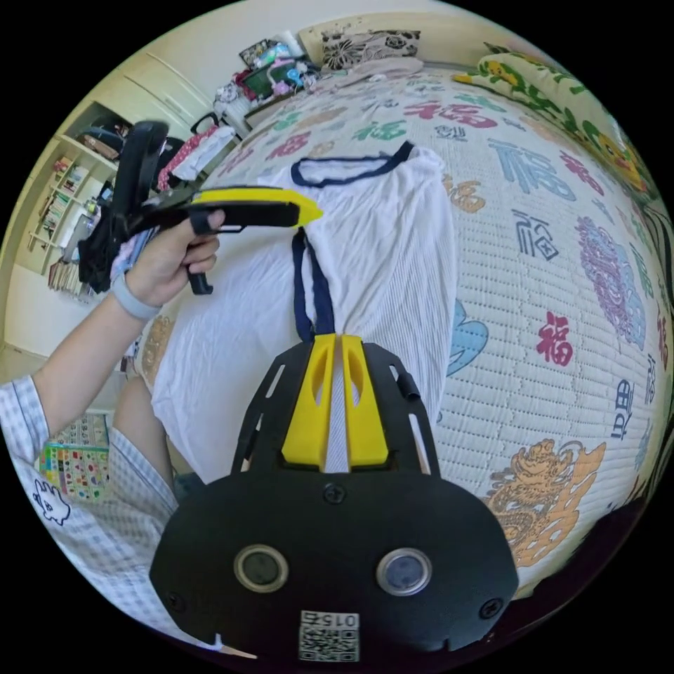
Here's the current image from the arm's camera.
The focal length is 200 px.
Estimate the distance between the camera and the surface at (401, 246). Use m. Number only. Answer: 0.166
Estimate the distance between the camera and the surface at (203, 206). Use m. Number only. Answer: 0.121
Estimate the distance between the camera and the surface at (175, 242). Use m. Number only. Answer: 0.126
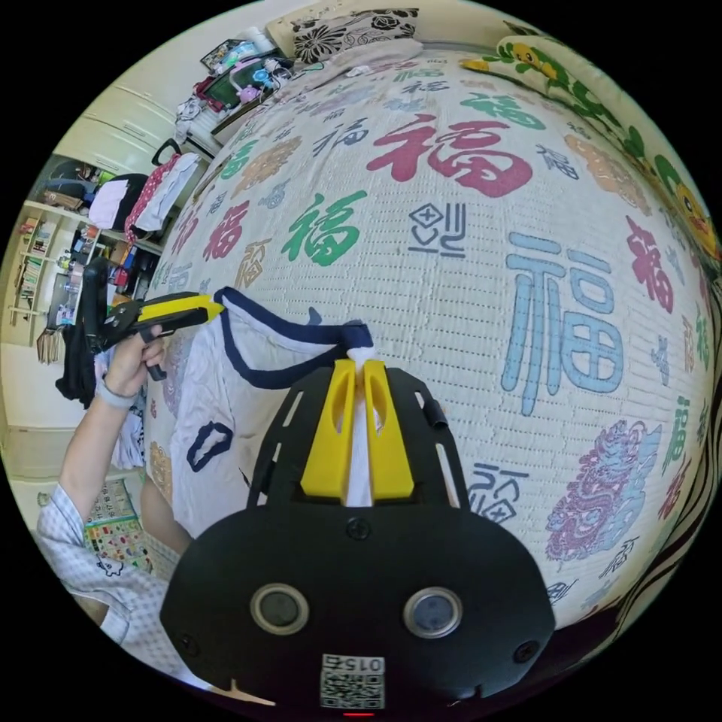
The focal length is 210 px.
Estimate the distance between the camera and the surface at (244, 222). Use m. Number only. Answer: 0.259
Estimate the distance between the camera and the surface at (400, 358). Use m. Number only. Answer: 0.163
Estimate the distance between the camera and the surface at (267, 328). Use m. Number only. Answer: 0.211
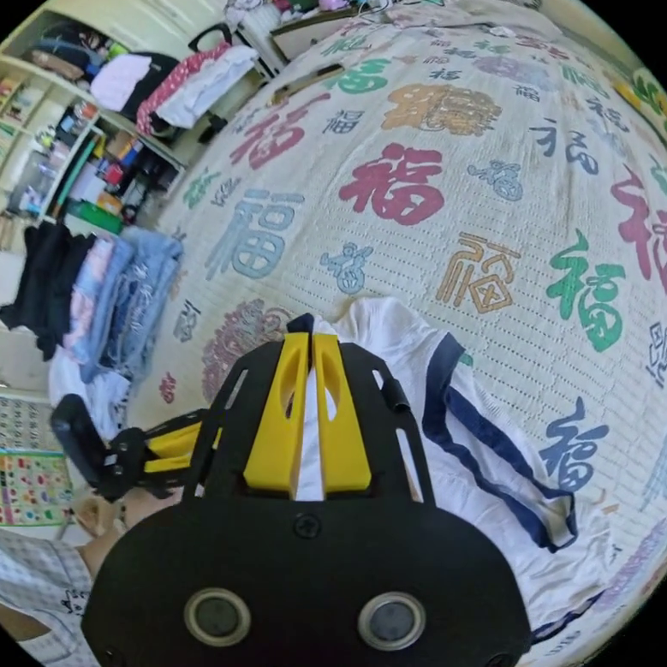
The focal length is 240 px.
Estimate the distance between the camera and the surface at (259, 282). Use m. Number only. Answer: 0.276
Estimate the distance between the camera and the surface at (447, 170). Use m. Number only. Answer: 0.214
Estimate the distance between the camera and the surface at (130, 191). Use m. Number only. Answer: 1.351
